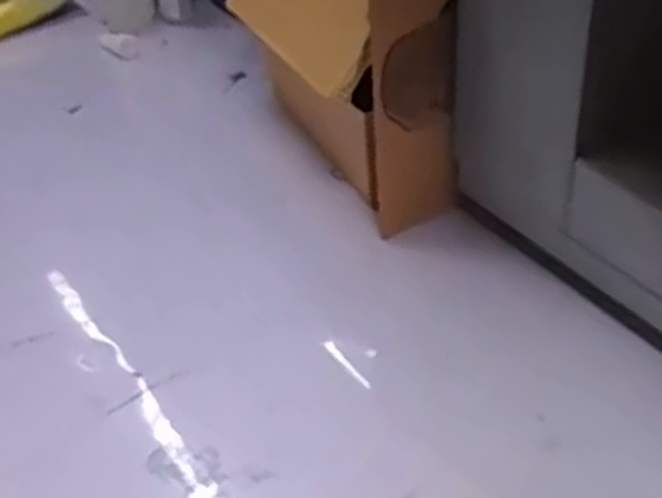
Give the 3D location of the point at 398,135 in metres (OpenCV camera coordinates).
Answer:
(0.039, -0.066, 0.567)

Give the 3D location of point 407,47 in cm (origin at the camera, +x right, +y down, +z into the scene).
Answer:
(4.3, -11.3, 54.3)

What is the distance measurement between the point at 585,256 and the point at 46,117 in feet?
1.46

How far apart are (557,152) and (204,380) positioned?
226 mm

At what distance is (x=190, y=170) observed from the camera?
2.224 feet

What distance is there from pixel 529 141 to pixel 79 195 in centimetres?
32.1

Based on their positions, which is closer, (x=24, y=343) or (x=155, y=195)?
(x=24, y=343)

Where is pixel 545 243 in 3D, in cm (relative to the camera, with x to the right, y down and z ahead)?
(12.0, -0.3, 54.7)

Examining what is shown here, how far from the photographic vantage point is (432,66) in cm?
55.5

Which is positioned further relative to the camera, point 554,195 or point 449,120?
point 449,120

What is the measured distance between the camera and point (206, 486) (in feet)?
1.53

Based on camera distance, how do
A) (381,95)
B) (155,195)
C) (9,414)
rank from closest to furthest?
(9,414) → (381,95) → (155,195)

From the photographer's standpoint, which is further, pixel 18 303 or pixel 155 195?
pixel 155 195

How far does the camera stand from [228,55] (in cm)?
80.1

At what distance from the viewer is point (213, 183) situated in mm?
667

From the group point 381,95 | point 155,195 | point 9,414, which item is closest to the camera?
point 9,414

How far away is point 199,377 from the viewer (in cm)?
53.3

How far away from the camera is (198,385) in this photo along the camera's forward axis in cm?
52.6

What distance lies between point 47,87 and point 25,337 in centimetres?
31.6

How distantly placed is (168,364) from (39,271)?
112 mm

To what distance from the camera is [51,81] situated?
0.81 meters

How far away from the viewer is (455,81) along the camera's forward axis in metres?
0.57

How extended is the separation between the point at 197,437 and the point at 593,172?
0.24 meters
